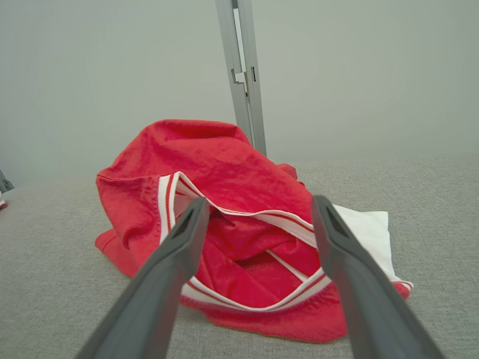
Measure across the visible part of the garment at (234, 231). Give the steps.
Actual span: about 13.6 cm
Opposite edges: (192, 307), (273, 163)
Span in pixels = sqrt((273 - 192)^2 + (307 - 163)^2) = 165 px
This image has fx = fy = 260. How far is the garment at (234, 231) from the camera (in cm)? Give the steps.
Distance = focal length * actual span / span in pixels = 260 * 13.6 / 165 = 21.4 cm
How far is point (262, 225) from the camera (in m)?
0.22
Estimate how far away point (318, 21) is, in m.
0.57
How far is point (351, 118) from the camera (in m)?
0.66
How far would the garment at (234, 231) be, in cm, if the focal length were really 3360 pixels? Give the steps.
Distance = focal length * actual span / span in pixels = 3360 * 13.6 / 165 = 276.9 cm
